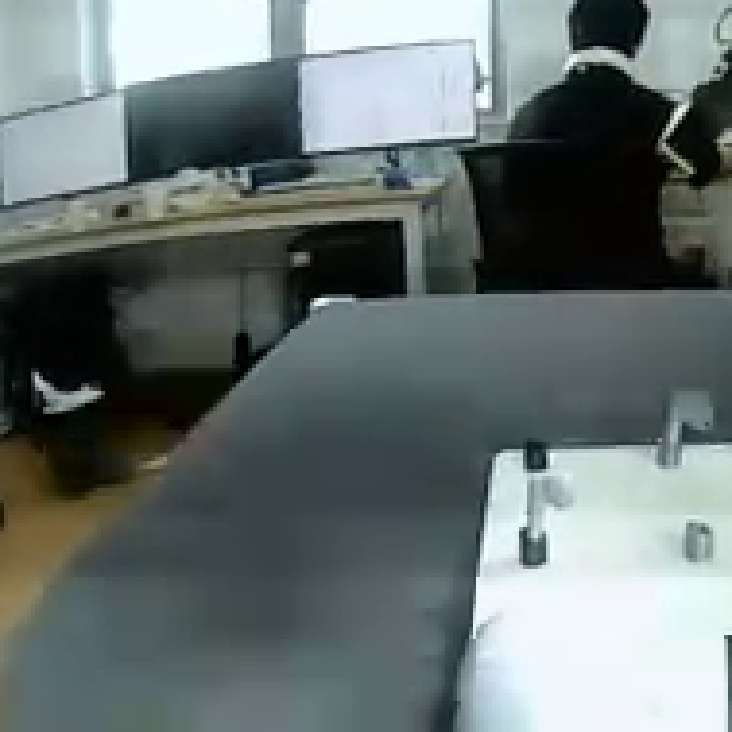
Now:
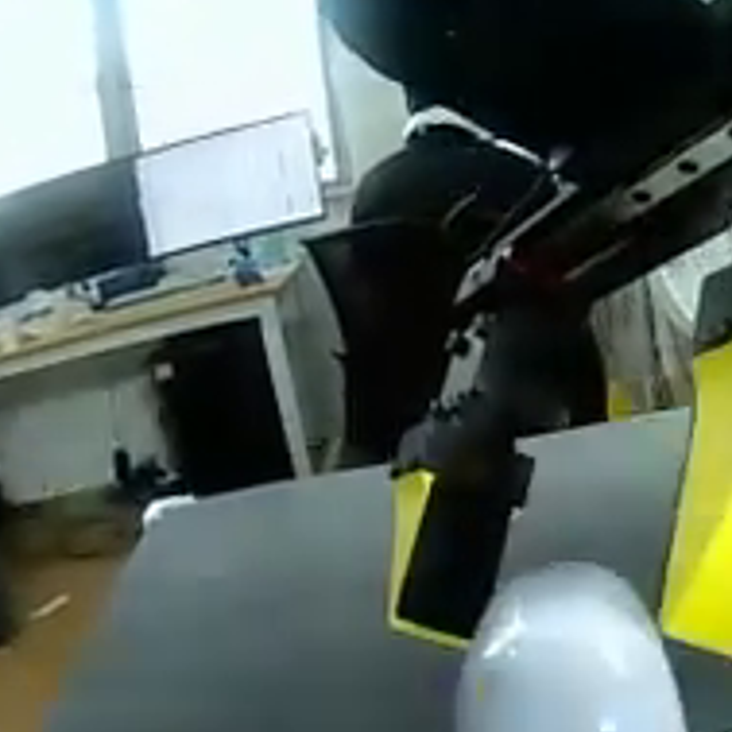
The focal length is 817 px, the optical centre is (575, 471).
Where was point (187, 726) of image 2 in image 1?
[343, 411]
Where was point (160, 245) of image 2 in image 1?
[313, 145]
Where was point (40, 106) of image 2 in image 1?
[208, 2]
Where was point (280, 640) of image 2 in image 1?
[429, 374]
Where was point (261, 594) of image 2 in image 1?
[414, 351]
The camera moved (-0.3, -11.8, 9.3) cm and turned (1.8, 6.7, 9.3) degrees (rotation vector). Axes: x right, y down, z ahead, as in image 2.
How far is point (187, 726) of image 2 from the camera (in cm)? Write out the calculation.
In image 1: (343, 411)
Lens distortion: too large to triangulate
Depth ≈ 35.0 cm
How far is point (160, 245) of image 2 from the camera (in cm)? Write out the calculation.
In image 1: (313, 145)
Lens distortion: too large to triangulate
Depth ≈ 215.4 cm
